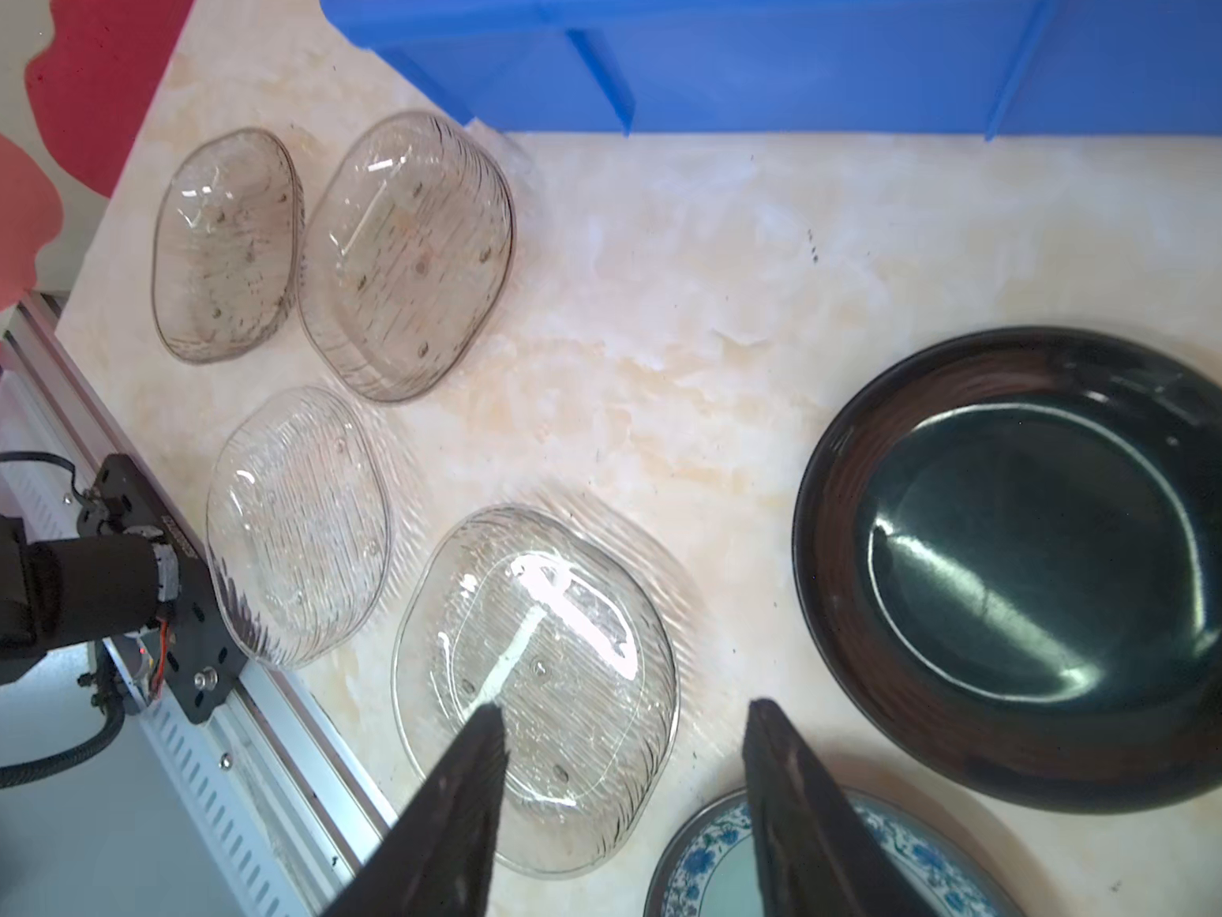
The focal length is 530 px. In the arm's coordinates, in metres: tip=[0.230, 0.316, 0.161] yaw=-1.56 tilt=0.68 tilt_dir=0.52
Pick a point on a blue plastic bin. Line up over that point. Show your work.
Blue plastic bin: at (991, 57)
Where the gripper would land: (743, 591)
Offset right in the image: about 0.091 m
Offset up in the image: about 0.168 m
Image right, in the arm's axes = (cos(yaw), sin(yaw)) = (cos(-1.56), sin(-1.56)) = (0.011, -1.000)
Image up, in the arm's axes = (-sin(yaw), cos(yaw)) = (1.000, 0.011)
Move = offset right * image right + offset up * image up = 0.091 * (0.011, -1.000) + 0.168 * (1.000, 0.011) = (0.169, -0.089) m
Target = tip + move = (0.230, 0.316) + (0.169, -0.089) = (0.399, 0.227) m
Length of the move = sqrt(0.169^2 + (-0.089)^2) = 0.191 m
Already lined up (within 0.02 m)? 0.191 >= 0.02, so no
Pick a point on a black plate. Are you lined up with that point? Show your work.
Black plate: at (1065, 570)
Where the gripper would land: (743, 591)
Offset right in the image: about 0.113 m
Offset up in the image: about 0.014 m
Image right, in the arm's axes = (cos(yaw), sin(yaw)) = (cos(-1.56), sin(-1.56)) = (0.011, -1.000)
Image up, in the arm's axes = (-sin(yaw), cos(yaw)) = (1.000, 0.011)
Move = offset right * image right + offset up * image up = 0.113 * (0.011, -1.000) + 0.014 * (1.000, 0.011) = (0.015, -0.113) m
Target = tip + move = (0.230, 0.316) + (0.015, -0.113) = (0.245, 0.203) m
Length of the move = sqrt(0.015^2 + (-0.113)^2) = 0.114 m
Lined up (within 0.02 m)? 0.114 >= 0.02, so no
